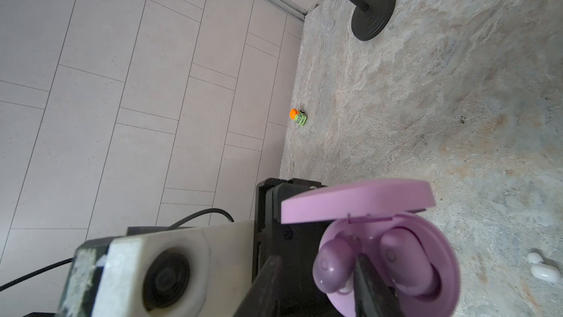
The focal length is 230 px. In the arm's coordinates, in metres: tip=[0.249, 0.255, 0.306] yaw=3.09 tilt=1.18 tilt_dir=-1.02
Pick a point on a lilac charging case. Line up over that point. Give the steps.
Lilac charging case: pixel (446, 263)
Where the gripper would land: (324, 268)
Gap right in the image ≈ 0.042 m
Gap up in the image ≈ 0.003 m
Image right, in the arm's axes = (cos(yaw), sin(yaw)) = (cos(3.09), sin(3.09)) = (-0.999, 0.052)
Image up, in the arm's axes = (-sin(yaw), cos(yaw)) = (-0.052, -0.999)
Move = gap right × image right + gap up × image up = 0.042 × (-0.999, 0.052) + 0.003 × (-0.052, -0.999) = (-0.042, -0.001) m
Goal = tip + move = (0.249, 0.255) + (-0.042, -0.001) = (0.207, 0.254) m
Length of the move = √((-0.042)² + (-0.001)²) = 0.042 m
Lined up already (within 0.02 m)? 0.042 ≥ 0.02, so no
